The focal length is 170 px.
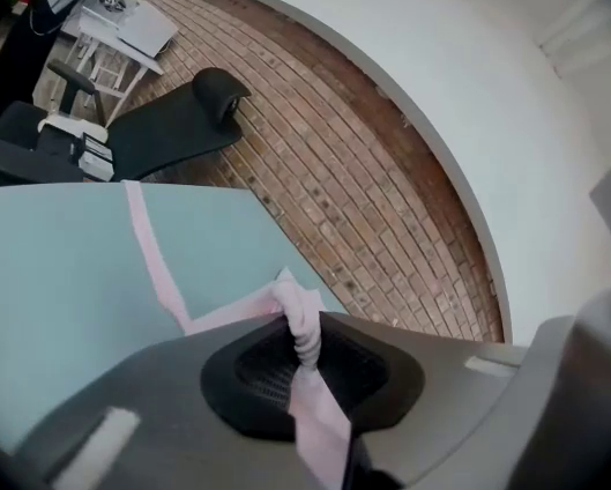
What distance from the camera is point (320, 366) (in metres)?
0.102

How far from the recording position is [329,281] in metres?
0.740

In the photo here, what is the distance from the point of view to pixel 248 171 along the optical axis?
66.6cm

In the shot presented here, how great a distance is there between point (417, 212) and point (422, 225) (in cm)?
6.2

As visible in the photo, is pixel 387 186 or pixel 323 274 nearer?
pixel 387 186

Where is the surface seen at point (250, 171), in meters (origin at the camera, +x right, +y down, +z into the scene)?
(-0.232, -0.304, 0.666)

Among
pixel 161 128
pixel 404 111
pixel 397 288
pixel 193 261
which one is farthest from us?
pixel 397 288

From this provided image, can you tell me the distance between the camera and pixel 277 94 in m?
0.569

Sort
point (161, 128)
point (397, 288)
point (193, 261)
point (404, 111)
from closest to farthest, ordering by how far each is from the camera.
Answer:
1. point (193, 261)
2. point (161, 128)
3. point (404, 111)
4. point (397, 288)

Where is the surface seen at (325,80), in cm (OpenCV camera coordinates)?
(8.3, -67.2, 53.3)

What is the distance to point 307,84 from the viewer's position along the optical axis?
1.792 ft

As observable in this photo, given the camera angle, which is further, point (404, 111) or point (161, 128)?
point (404, 111)

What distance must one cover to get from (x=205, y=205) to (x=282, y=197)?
0.355m

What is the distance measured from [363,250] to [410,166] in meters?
0.388

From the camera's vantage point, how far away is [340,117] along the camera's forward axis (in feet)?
1.873

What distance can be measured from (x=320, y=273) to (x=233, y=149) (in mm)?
652

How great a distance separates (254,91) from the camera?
1.884 feet

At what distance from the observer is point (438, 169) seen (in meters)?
0.570

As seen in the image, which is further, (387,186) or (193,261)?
(387,186)

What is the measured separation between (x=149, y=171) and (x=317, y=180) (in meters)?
0.573

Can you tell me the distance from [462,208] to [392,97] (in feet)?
1.791

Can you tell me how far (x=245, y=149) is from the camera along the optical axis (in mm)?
645

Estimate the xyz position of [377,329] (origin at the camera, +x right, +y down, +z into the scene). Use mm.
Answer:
(35, 42, 79)
